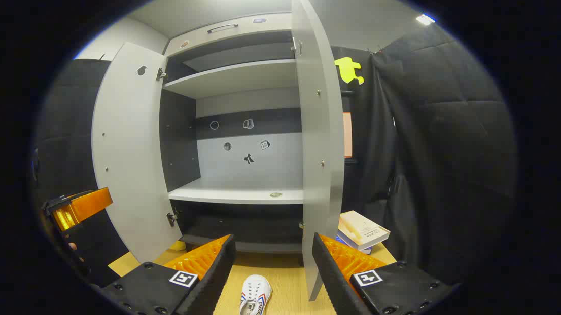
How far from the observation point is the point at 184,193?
0.463m

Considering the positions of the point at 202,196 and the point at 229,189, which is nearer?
the point at 202,196

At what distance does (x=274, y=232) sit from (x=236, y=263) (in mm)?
202

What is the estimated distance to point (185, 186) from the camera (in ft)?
1.779

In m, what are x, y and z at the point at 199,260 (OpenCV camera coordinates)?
(-0.058, 0.083, 0.082)

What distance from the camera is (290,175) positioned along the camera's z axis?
69.6 cm

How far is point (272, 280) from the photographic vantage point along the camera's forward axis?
369 mm

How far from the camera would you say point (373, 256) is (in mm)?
451

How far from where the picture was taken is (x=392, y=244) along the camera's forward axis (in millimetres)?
717

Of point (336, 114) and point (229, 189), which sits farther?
point (229, 189)

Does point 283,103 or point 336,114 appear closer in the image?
point 336,114

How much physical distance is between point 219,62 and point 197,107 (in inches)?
10.54

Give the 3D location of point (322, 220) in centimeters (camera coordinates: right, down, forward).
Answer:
(5.0, 8.3, 17.1)

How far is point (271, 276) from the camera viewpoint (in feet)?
1.270

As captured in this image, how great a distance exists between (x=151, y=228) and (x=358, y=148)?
3.601 feet

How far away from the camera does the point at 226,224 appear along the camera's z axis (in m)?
0.567

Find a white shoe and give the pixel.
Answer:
[255, 300]

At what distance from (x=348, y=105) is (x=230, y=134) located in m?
0.731
